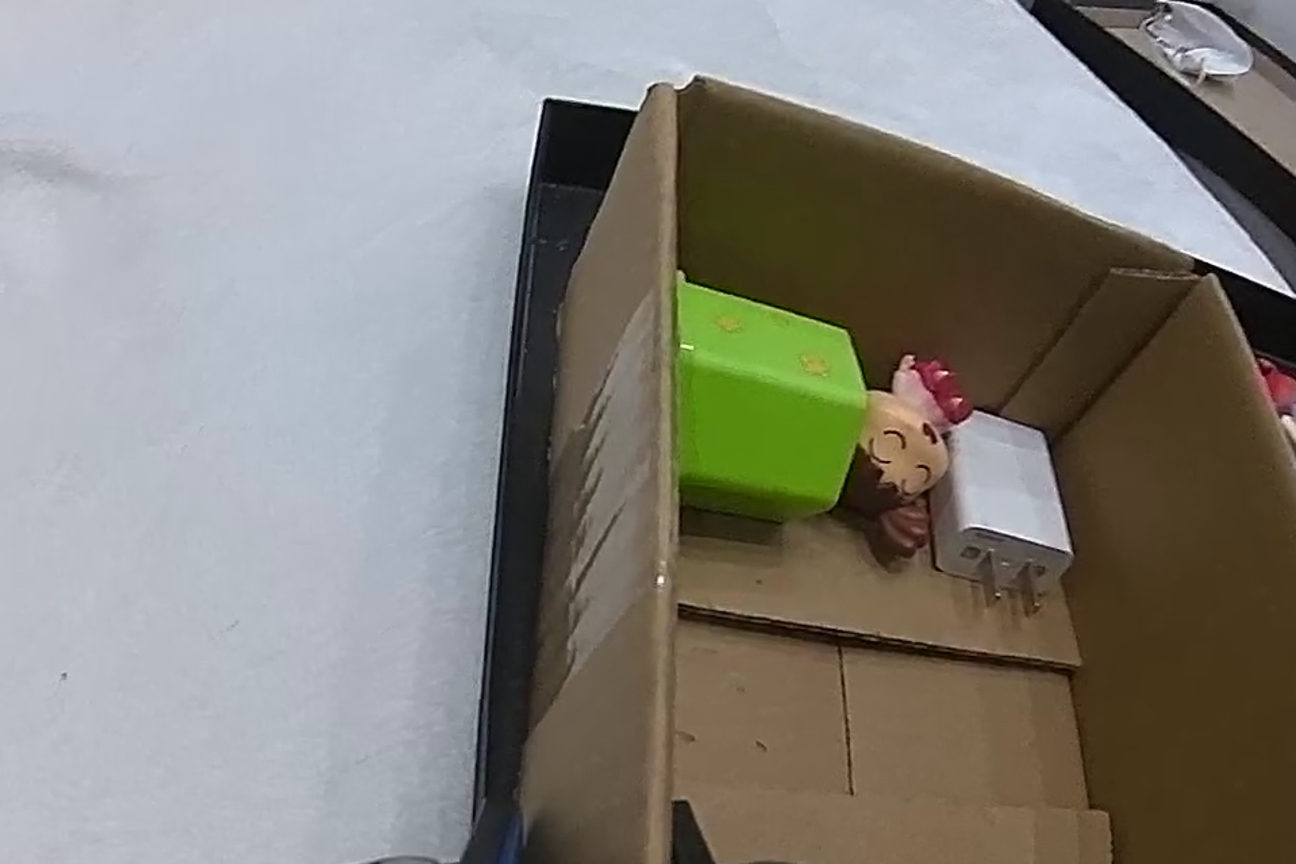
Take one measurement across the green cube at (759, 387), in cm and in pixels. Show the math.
True size: about 5.1 cm
Opposite edges: (719, 513), (784, 311)
Apparent size = sqrt((784 - 719)^2 + (513 - 311)^2) = 212 px
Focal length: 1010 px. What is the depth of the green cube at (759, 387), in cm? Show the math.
Distance from the camera = focal length * true size / apparent size = 1010 * 5.1 / 212 = 24.3 cm
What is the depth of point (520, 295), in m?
0.274
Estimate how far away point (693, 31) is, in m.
0.417
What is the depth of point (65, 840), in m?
0.194
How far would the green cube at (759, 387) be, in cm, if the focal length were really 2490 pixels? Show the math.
Distance from the camera = focal length * true size / apparent size = 2490 * 5.1 / 212 = 59.9 cm
